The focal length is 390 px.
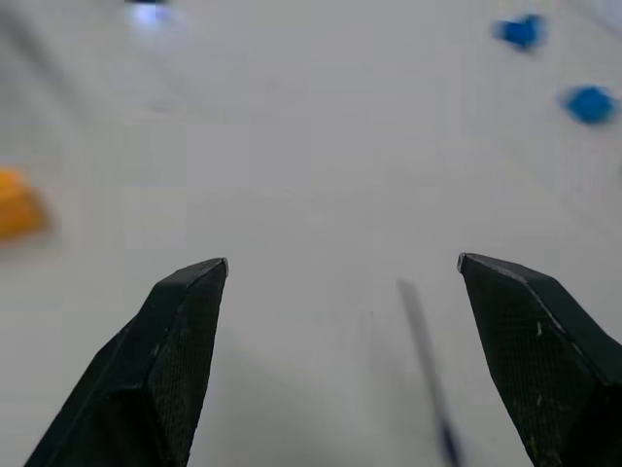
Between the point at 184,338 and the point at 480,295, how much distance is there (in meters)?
0.069

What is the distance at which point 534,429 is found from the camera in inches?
2.74

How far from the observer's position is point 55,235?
177 mm

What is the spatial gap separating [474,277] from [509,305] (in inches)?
0.74

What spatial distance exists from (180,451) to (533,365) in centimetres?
6.6

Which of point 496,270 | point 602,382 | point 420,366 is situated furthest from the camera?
point 420,366

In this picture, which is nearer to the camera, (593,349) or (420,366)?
(593,349)

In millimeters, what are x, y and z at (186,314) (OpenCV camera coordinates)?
(-23, 15, 72)

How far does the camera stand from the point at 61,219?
0.182 meters

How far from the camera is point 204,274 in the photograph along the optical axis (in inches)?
3.41

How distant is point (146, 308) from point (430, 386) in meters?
0.129

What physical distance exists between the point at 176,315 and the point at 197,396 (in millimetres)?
20

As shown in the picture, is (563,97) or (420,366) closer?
(420,366)

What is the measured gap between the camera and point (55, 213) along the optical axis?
0.183m

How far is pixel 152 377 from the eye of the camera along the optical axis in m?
0.058

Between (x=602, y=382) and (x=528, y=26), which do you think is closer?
(x=602, y=382)

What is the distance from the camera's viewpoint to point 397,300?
185 millimetres

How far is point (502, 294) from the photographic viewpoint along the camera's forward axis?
0.268 feet

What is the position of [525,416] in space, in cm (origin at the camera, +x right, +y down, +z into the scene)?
(4.2, 3.5, 7.2)

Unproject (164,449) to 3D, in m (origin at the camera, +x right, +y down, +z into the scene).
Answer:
(-0.023, 0.036, 0.063)

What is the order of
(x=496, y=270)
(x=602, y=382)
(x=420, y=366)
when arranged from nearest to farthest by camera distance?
(x=602, y=382) < (x=496, y=270) < (x=420, y=366)

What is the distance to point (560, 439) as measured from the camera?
2.49 inches

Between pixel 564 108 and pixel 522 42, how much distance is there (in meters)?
0.099
